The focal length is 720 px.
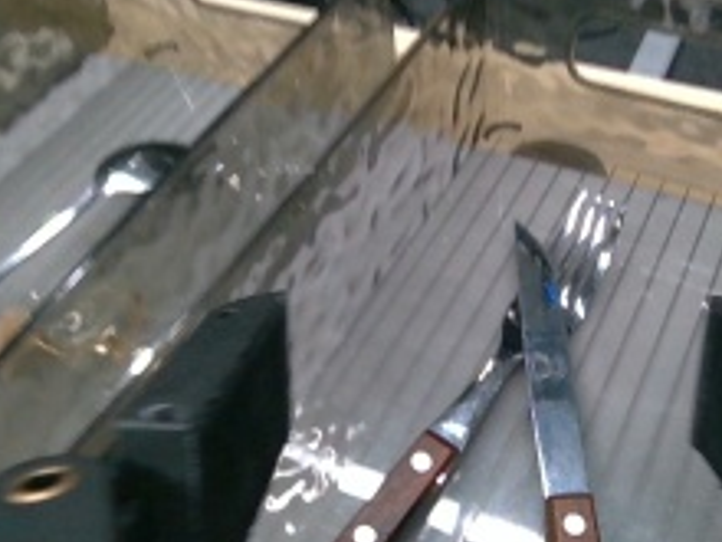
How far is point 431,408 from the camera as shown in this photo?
0.232 metres

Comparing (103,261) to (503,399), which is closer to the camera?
(103,261)

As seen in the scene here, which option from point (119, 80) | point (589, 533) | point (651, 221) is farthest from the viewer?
point (119, 80)

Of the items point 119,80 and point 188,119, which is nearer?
point 188,119

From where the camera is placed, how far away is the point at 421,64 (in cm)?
24.1

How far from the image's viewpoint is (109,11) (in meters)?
0.363

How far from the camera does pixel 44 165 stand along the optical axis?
0.341 meters

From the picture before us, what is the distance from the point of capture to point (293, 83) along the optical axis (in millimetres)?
248

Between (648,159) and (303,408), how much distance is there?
167mm

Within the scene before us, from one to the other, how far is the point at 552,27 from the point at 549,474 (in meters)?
0.165

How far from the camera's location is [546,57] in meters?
0.277

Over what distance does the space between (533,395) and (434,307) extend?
51mm

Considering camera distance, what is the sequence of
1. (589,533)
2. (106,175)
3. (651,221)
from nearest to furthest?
(589,533)
(651,221)
(106,175)

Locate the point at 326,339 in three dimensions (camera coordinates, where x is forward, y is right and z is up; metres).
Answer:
(0.245, -0.011, -0.024)

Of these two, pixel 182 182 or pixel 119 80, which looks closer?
pixel 182 182

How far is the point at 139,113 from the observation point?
356mm

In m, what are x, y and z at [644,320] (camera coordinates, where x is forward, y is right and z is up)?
(0.239, 0.099, -0.017)

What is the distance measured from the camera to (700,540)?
0.192 meters

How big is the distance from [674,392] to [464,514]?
7.9cm

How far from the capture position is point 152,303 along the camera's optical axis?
0.715 feet

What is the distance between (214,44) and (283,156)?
141 mm

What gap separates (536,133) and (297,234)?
14.1cm

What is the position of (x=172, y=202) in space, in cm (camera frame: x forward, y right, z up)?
(21.2, -5.4, 2.0)
